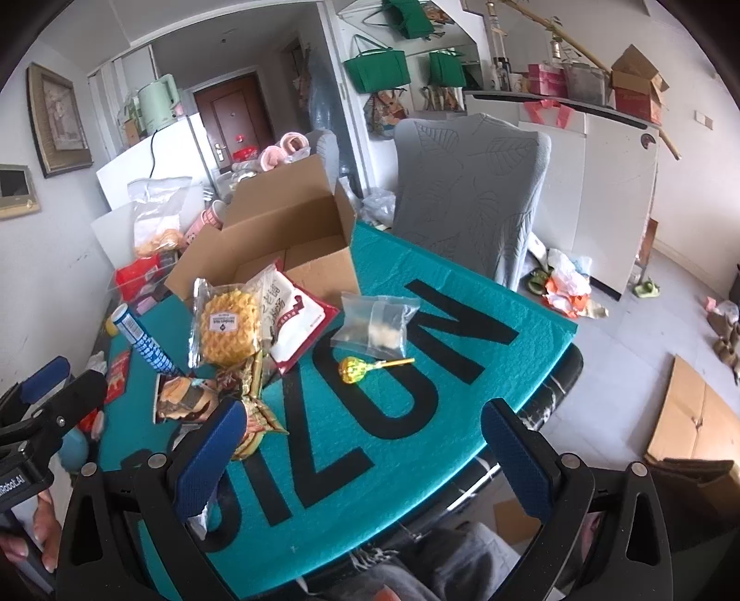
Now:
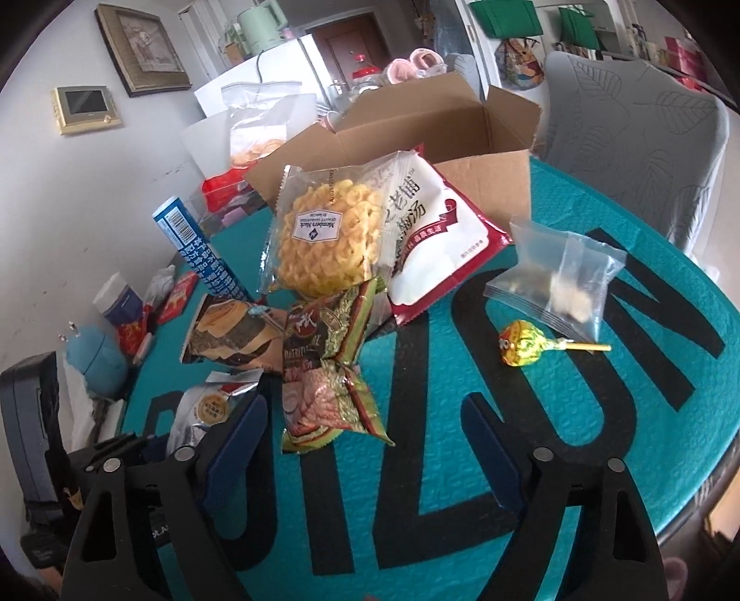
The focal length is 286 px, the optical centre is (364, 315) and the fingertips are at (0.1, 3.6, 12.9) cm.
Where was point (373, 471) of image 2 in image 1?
[285, 456]
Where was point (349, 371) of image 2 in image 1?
[257, 400]
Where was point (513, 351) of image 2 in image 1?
[345, 374]
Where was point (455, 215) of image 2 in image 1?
[302, 304]
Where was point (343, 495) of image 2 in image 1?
[273, 474]
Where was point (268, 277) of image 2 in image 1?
[197, 357]
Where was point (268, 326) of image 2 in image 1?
[206, 391]
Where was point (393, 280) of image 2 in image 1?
[273, 348]
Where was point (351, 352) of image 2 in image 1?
[256, 390]
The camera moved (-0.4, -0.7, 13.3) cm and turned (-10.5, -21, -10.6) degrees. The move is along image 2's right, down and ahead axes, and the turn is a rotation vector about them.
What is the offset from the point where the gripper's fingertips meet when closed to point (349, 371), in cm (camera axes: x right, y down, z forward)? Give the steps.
Match in image 1: (257, 400)
Lens distortion: too large to triangulate
Depth by eye ≈ 13.6 cm
Right of the camera = (x − centre x) × depth / focal length = (349 − 364) × 13.6 / 286 = -0.7 cm
Down from the camera = (y − centre y) × depth / focal length = (371 − 315) × 13.6 / 286 = 2.7 cm
From the fingertips = (right, down, depth) − fingertips = (-0.7, 2.7, 13.6) − (0.1, 3.6, 12.9) = (-0.8, -0.9, 0.7) cm
Is that point where the fingertips would close? maybe
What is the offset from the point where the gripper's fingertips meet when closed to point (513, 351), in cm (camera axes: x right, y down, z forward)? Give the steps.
Match in image 1: (345, 374)
Lens distortion: too large to triangulate
Depth by eye ≈ 14.3 cm
Right of the camera ≈ 8.3 cm
Down from the camera ≈ 2.0 cm
From the fingertips = (right, down, depth) − fingertips = (8.3, 2.0, 14.3) − (0.1, 3.6, 12.9) = (8.2, -1.6, 1.4) cm
Is that point where the fingertips would close? no
